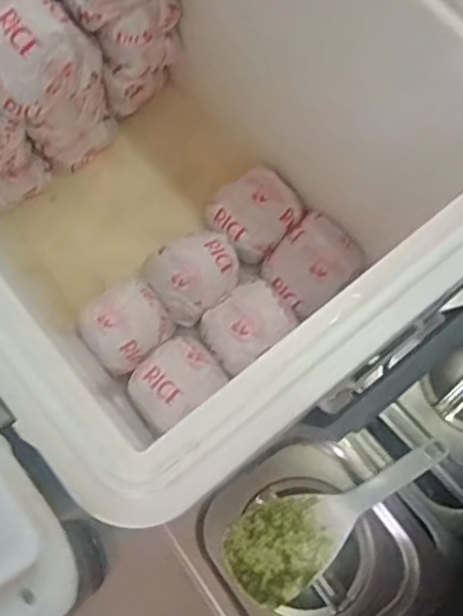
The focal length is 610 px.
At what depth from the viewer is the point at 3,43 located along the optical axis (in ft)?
1.355

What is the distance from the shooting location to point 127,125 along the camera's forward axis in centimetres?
61.8

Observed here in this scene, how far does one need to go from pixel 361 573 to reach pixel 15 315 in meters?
0.344

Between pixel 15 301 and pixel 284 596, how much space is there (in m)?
0.319

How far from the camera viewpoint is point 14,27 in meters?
0.410

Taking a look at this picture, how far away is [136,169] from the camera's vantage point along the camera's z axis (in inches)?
23.96

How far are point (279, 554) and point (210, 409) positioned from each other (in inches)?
10.01

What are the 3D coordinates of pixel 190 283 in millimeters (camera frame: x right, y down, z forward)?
(-35, -21, 513)

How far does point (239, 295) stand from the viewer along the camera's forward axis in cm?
52.4

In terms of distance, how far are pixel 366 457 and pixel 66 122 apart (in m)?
0.376

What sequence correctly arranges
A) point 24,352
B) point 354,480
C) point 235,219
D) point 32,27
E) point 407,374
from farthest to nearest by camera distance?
1. point 235,219
2. point 354,480
3. point 32,27
4. point 407,374
5. point 24,352

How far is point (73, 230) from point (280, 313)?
22.8 centimetres

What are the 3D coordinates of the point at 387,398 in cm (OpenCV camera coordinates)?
(7.8, 4.5, 31.4)

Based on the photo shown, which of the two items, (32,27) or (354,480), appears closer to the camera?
(32,27)

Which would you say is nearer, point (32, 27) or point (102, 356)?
point (32, 27)

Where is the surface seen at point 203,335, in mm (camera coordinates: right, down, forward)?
(-25, 24, 525)

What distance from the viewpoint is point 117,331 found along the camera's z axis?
50.1cm

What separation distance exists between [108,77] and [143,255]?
0.163 m

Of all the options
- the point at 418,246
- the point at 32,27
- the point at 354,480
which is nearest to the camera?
the point at 418,246

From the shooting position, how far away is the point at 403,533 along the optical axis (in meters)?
0.470

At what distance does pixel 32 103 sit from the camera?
0.437 metres

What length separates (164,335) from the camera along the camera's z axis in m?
0.525

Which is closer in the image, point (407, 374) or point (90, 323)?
point (407, 374)
